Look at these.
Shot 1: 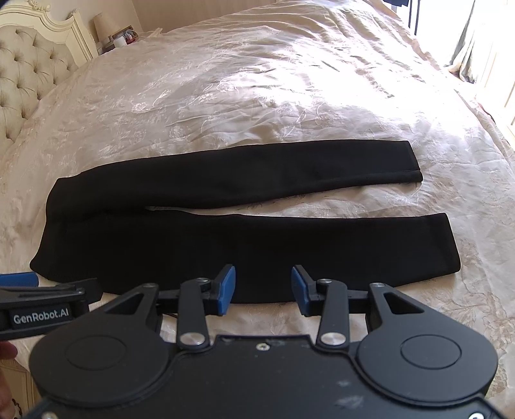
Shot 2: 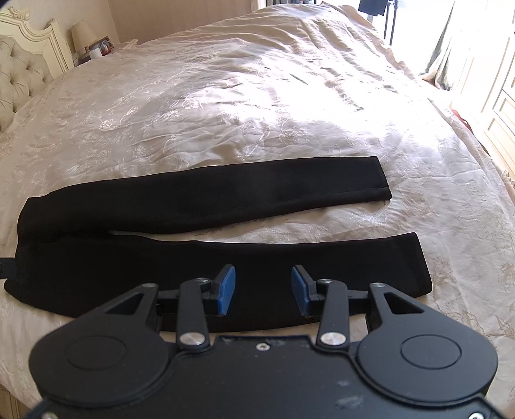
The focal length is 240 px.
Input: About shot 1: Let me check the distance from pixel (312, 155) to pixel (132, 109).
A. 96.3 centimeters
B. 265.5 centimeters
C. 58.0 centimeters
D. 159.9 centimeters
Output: C
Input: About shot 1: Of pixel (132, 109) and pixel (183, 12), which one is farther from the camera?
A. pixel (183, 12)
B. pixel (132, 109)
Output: A
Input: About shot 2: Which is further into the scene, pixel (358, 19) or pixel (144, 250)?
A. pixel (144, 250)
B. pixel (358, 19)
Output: B
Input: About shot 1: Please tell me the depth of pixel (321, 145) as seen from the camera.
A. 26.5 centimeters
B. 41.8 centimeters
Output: B
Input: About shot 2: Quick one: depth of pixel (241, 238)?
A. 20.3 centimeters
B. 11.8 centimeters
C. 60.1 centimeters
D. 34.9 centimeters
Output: D
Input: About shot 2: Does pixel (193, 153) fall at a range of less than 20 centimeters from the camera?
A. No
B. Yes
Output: A
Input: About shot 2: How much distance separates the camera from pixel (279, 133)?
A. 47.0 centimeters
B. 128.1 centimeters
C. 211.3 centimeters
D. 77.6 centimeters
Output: A
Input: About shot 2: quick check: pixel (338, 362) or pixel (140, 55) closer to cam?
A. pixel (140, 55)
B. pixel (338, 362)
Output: B
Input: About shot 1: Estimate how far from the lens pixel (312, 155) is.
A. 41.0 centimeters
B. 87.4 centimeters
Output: A
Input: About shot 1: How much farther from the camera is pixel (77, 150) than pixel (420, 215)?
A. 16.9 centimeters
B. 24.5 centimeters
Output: B
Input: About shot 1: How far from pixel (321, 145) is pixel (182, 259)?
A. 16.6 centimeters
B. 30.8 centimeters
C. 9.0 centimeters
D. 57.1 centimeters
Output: B
